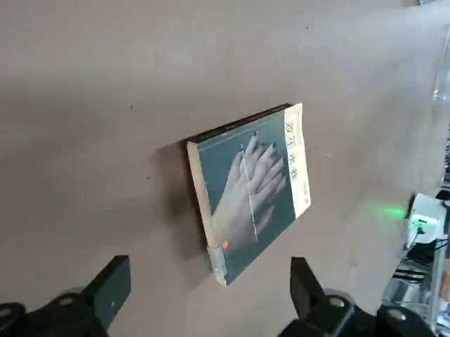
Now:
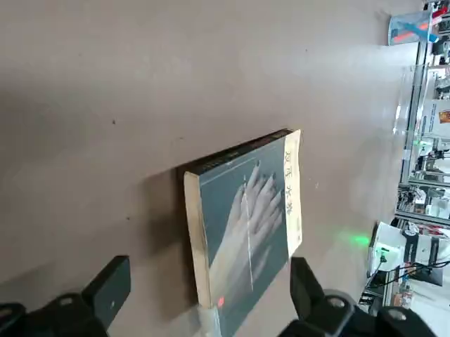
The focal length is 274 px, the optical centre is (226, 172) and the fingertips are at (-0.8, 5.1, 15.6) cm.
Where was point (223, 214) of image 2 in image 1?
[223, 175]
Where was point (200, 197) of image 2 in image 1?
[200, 161]
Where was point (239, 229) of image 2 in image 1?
[239, 188]
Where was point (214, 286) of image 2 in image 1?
[217, 231]
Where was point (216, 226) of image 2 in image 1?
[215, 184]
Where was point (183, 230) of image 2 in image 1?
[191, 188]
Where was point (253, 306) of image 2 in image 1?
[259, 253]
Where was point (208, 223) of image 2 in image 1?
[208, 181]
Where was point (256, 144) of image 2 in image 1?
[254, 117]
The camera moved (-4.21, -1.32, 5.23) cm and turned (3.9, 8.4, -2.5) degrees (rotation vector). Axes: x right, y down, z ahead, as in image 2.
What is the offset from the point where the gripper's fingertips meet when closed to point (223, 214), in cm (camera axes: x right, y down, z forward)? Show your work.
Same point in image 1: (223, 175)
Lens distortion: small
Without the rotation = (223, 175) rotated by (-3.9, -8.4, 2.5) degrees = (182, 193)
Shift in x = 182 - 223 = -41 px
Pixels from centre = 182 - 226 = -44 px
Depth = (focal length * move right - pixels from centre * move ahead) / shift = (274 * (-4.21) - (-44) * 5.23) / (-41) = (-1153.54 - (-230.12)) / (-41) = -923.42 / (-41) = 22.5 cm
Right of the camera = (x - centre x) * depth / focal length = (223 - 226) * 22.5 / 274 = -0.2 cm
Down from the camera = (y - centre y) * depth / focal length = (214 - 172) * 22.5 / 274 = 3.4 cm
From the fingertips = (right, down, depth) - fingertips = (-0.2, 3.4, 22.5) - (-0.8, 5.1, 15.6) = (0.6, -1.7, 6.9) cm
Between the fingers? no
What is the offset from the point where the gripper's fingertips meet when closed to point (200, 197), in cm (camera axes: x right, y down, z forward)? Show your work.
Same point in image 1: (200, 161)
Lens distortion: small
Without the rotation = (200, 161) rotated by (-3.9, -8.4, 2.5) degrees = (159, 178)
Shift in x = 159 - 200 = -41 px
Pixels from centre = 159 - 226 = -67 px
Depth = (focal length * move right - pixels from centre * move ahead) / shift = (274 * (-4.21) - (-67) * 5.23) / (-41) = (-1153.54 - (-350.41)) / (-41) = -803.13 / (-41) = 19.6 cm
Right of the camera = (x - centre x) * depth / focal length = (200 - 226) * 19.6 / 274 = -1.9 cm
Down from the camera = (y - centre y) * depth / focal length = (197 - 172) * 19.6 / 274 = 1.8 cm
From the fingertips = (right, down, depth) - fingertips = (-1.9, 1.8, 19.6) - (-0.8, 5.1, 15.6) = (-1.1, -3.3, 4.0) cm
Between the fingers? no
